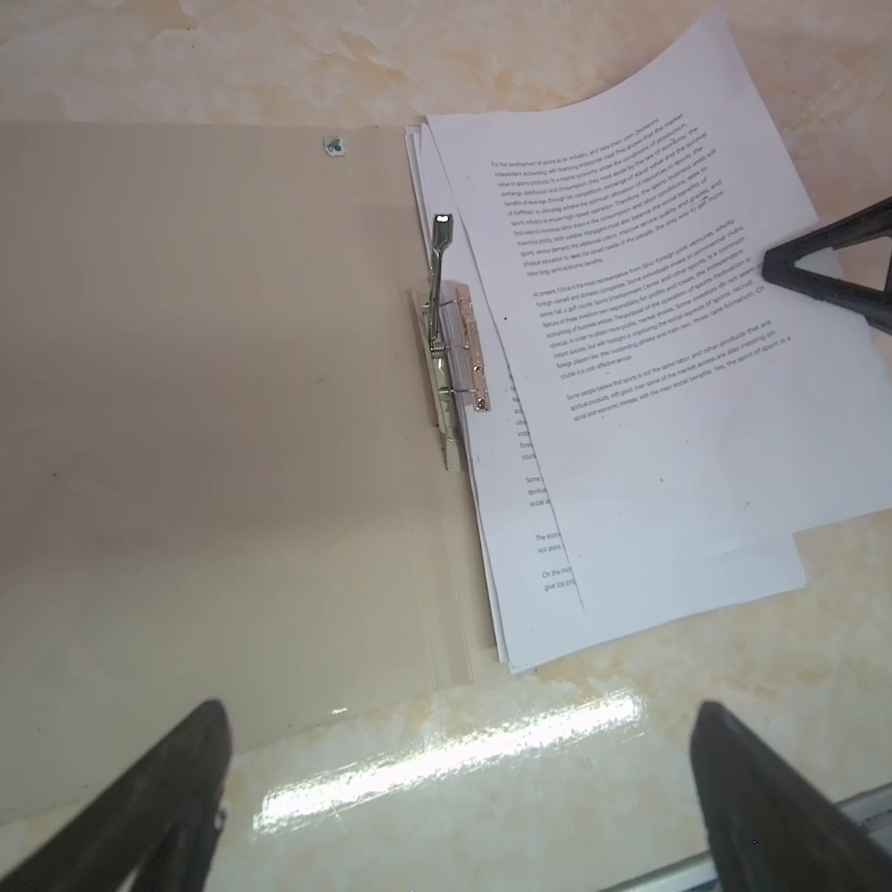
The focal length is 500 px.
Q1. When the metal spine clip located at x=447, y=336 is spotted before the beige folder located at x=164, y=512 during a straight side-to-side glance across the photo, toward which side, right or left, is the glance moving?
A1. left

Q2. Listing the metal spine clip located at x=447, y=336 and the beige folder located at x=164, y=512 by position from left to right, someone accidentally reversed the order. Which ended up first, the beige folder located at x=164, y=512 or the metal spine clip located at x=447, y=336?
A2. the metal spine clip

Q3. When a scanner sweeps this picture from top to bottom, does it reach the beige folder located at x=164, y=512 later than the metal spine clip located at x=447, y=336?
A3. yes

